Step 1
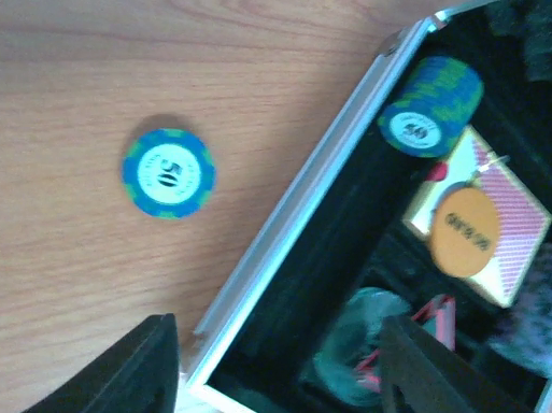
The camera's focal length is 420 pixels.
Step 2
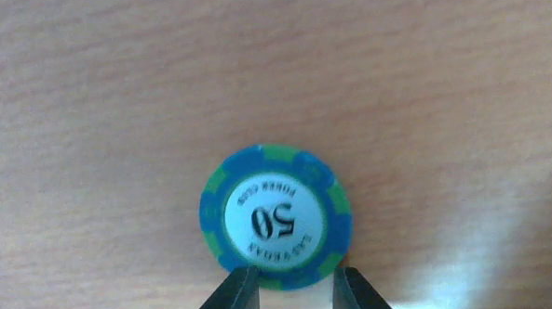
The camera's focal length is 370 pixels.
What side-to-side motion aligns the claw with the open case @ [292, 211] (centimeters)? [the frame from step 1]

0.5 centimeters to the right, more or less.

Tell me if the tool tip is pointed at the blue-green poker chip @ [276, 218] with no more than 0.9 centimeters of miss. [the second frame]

No

